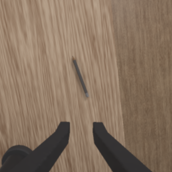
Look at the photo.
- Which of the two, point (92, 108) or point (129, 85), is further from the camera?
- point (129, 85)
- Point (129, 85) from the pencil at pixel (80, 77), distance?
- approximately 1.03 m
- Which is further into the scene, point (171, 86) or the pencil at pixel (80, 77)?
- point (171, 86)
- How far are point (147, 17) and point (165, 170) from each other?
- approximately 1.29 m
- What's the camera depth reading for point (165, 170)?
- approximately 1.54 m
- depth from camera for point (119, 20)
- approximately 1.30 m
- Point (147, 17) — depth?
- approximately 1.31 m
